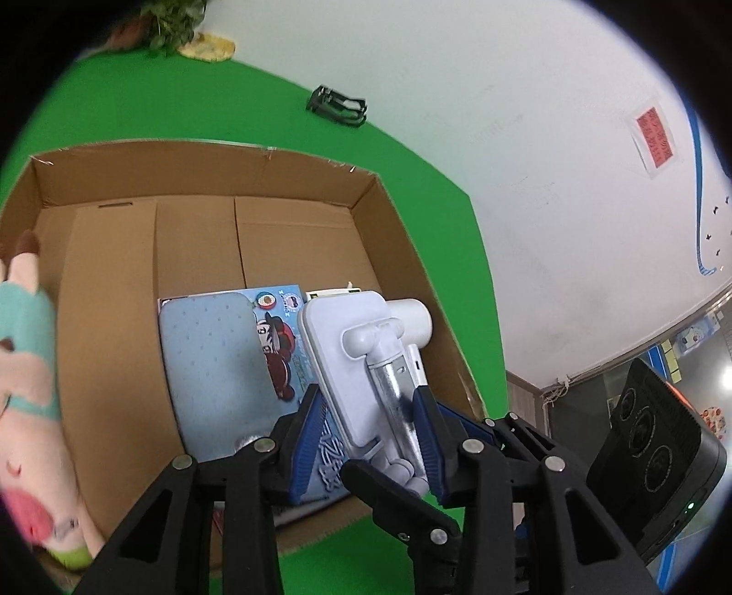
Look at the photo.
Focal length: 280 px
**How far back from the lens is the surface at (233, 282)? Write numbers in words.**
Twenty-five centimetres.

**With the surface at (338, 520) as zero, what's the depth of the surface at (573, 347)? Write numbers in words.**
One hundred twenty-seven centimetres.

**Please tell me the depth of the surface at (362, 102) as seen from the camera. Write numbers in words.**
Fifty-nine centimetres.

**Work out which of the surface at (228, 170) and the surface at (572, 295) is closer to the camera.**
The surface at (228, 170).

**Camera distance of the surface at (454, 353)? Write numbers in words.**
Twenty-nine centimetres.

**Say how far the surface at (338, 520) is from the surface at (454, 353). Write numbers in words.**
Twenty centimetres.

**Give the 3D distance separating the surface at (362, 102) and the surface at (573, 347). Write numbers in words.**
One hundred seventy-five centimetres.

